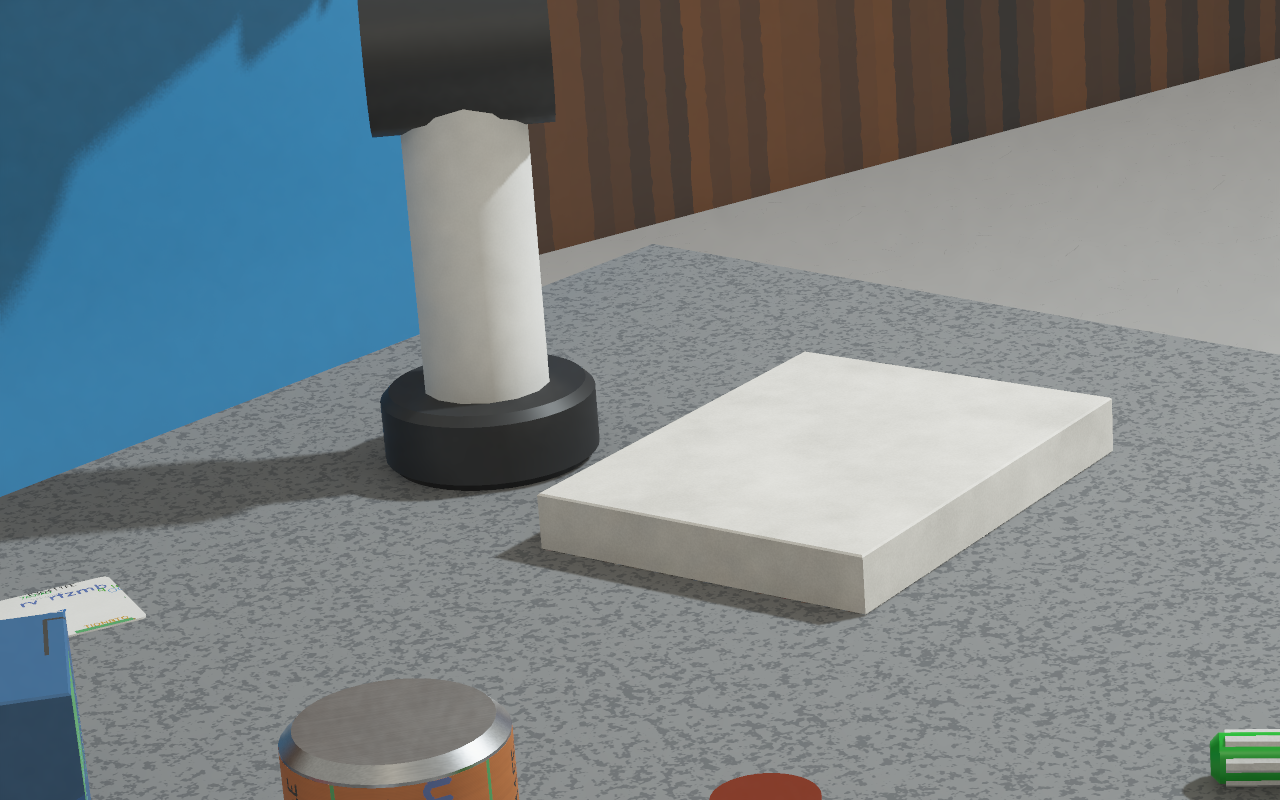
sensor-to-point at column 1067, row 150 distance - 15.3 ft
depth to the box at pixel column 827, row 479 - 4.4 ft
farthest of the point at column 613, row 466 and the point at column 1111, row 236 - The point at column 1111, row 236
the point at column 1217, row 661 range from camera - 4.0 ft
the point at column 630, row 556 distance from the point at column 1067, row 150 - 11.2 ft
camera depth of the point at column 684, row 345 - 5.3 ft
